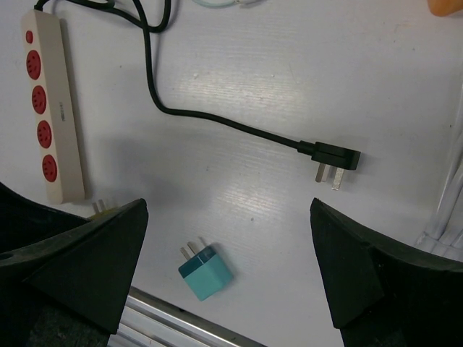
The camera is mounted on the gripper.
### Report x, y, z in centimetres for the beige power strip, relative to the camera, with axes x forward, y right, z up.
(35.6, -24.2, 14.0)

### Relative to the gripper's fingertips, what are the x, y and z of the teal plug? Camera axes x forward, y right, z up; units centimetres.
(15.1, -2.9, -8.6)

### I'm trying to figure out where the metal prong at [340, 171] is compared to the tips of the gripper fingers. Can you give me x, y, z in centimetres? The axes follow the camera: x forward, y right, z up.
(9.6, 9.4, 1.9)

